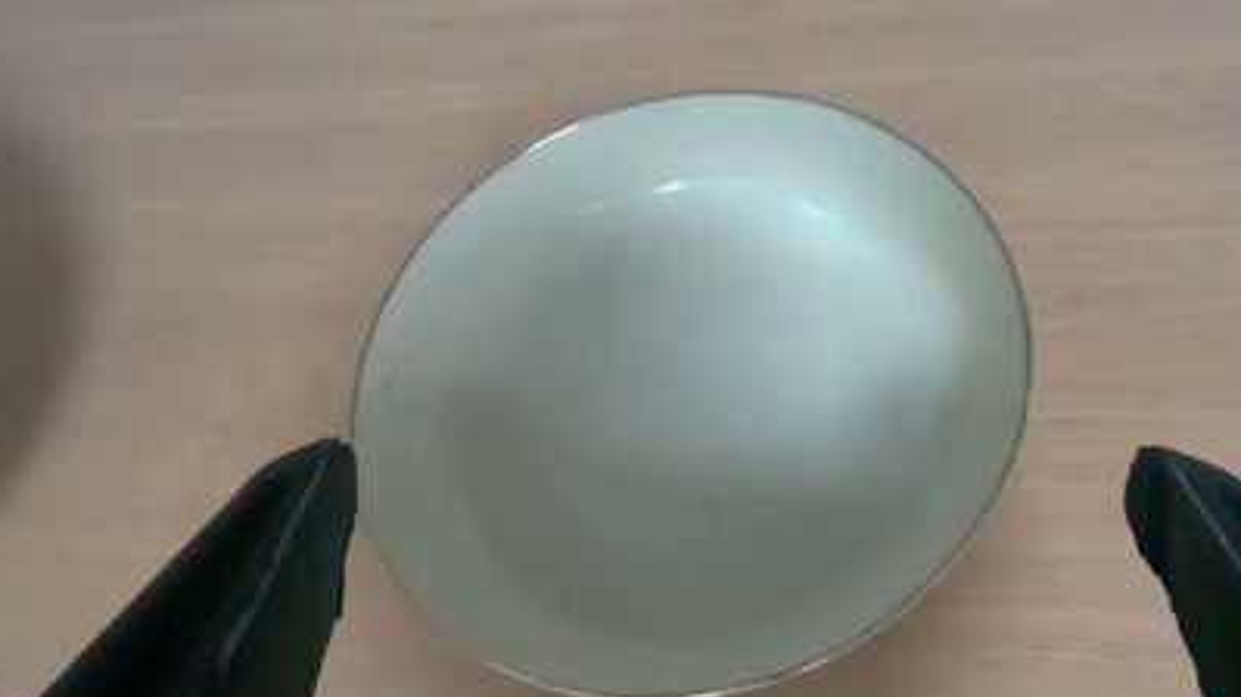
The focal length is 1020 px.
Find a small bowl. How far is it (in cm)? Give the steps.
Pixel: (695, 390)
Edges: (406, 586), (978, 205)
Apparent size = √((978 - 406)² + (586 - 205)²) = 687 px
Physical size ≈ 15.7 cm
Depth = focal length × physical size / apparent size = 1020 × 15.7 / 687 = 23.3 cm
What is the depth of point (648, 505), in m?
0.239
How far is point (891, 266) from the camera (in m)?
0.245
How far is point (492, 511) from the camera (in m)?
0.247
